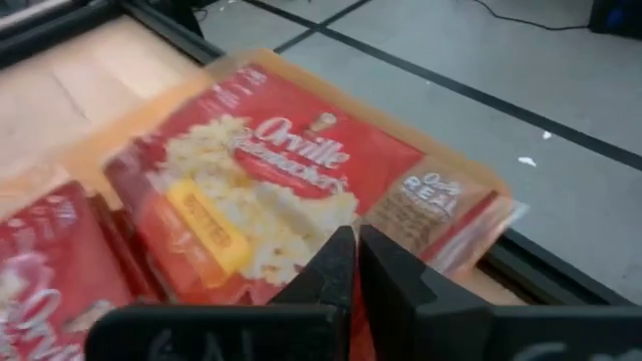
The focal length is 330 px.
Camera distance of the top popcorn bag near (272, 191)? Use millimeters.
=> The camera is 138 millimeters from the top popcorn bag near (272, 191).
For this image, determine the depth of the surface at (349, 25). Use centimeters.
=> 201.8 centimeters, roughly.
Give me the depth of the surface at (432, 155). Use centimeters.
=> 13.3 centimeters from the camera.
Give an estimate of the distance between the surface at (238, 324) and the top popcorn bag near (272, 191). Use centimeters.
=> Close to 10.5 centimeters.
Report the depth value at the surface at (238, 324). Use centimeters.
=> Somewhere near 3.5 centimeters.
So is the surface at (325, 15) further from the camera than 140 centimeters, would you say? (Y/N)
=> Y
